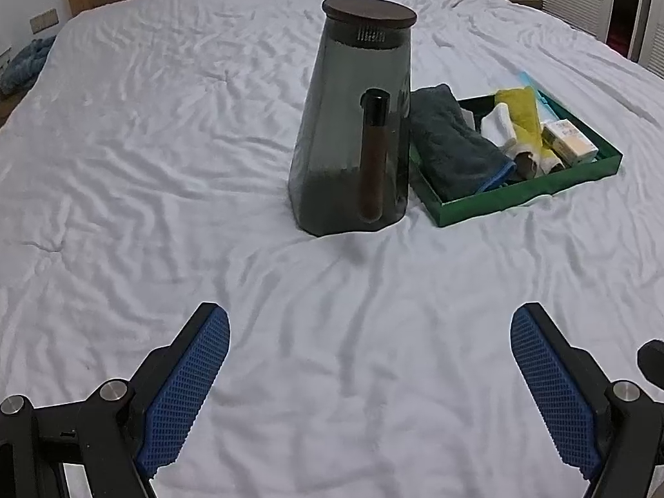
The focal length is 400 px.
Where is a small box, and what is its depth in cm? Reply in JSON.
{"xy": [570, 145], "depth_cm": 49.2}
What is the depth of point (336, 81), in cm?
35.7
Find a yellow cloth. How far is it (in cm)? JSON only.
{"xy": [522, 106], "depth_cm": 55.3}
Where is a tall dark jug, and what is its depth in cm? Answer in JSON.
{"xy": [354, 129], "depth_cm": 36.8}
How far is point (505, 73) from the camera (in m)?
0.736
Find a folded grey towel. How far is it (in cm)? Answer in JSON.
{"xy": [448, 142], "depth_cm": 46.4}
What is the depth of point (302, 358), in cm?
31.9
